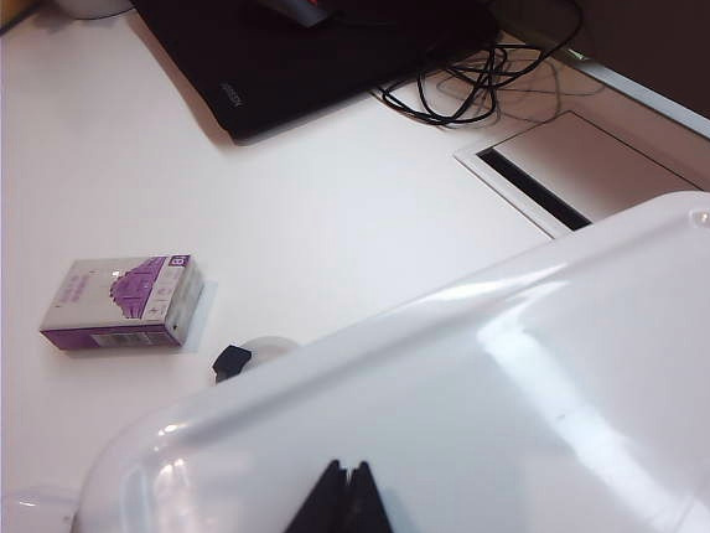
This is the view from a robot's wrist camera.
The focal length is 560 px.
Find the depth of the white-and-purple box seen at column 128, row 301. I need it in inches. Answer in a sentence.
The camera sees the white-and-purple box seen at column 128, row 301 at a depth of 12.9 inches.
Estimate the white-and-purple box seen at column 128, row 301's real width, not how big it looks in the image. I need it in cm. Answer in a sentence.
The white-and-purple box seen at column 128, row 301 has a width of 5.5 centimetres.
